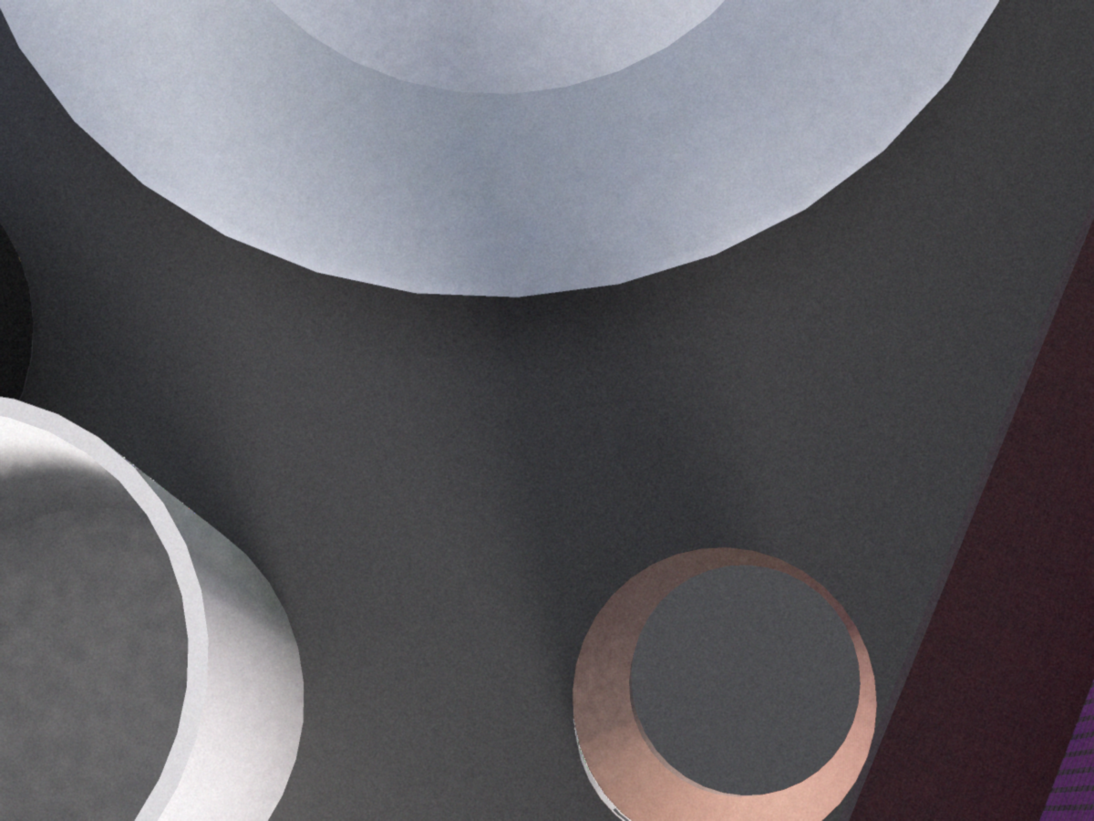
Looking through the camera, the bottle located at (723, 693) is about 0.236 m away.
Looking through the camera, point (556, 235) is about 0.364 m away.
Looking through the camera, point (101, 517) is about 0.366 m away.
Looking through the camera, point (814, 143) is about 0.366 m away.
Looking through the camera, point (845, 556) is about 0.364 m away.
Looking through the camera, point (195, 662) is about 0.270 m away.
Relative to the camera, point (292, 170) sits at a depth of 0.370 m.
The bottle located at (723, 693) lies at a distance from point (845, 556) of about 0.134 m.
